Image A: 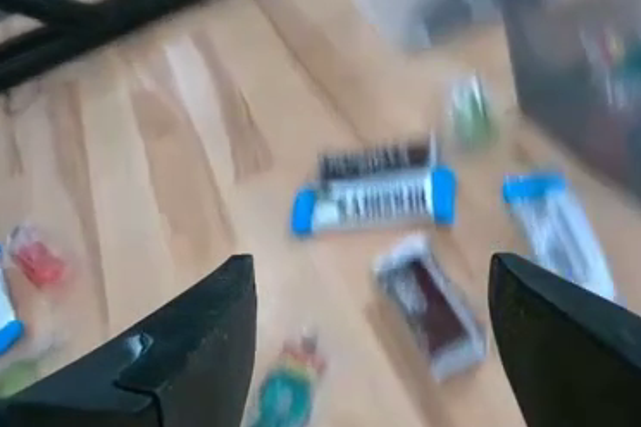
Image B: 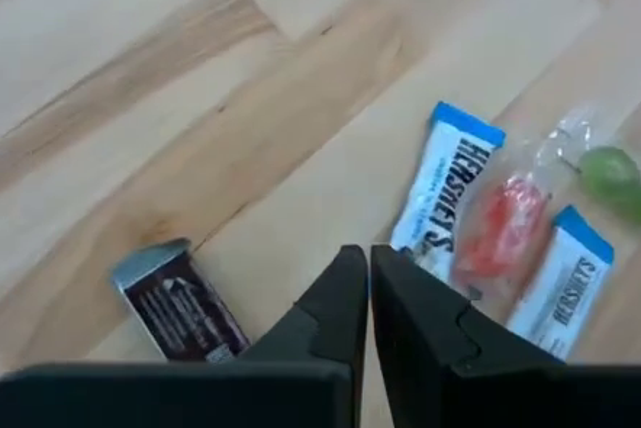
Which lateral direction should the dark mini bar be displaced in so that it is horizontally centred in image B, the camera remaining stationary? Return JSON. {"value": "right"}
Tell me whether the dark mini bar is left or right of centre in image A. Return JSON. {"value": "right"}
